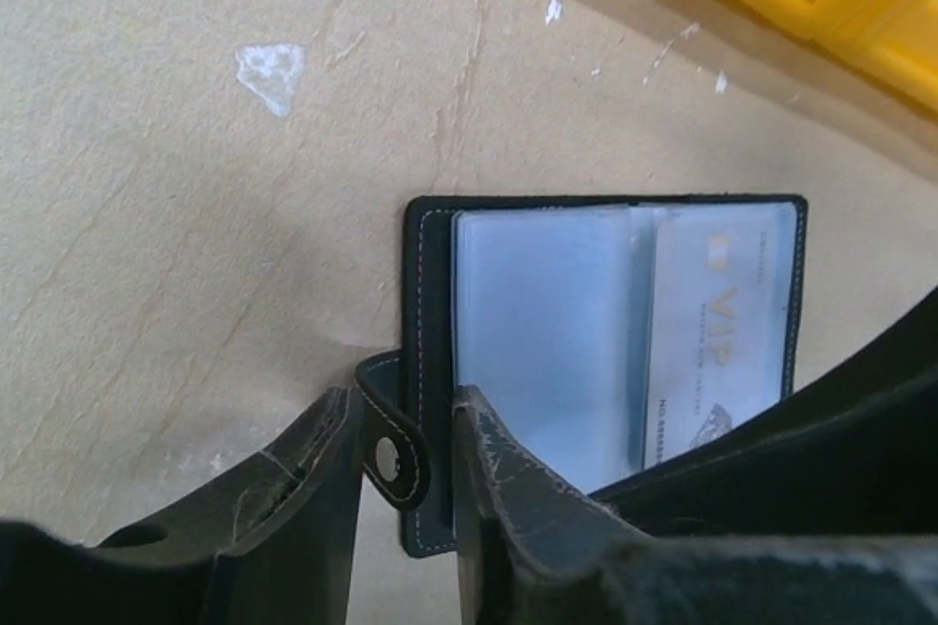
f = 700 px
- Are your fingers closer to the card holder at (592, 330) or the white credit card at (723, 253)? Return JSON.
- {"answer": "card holder"}
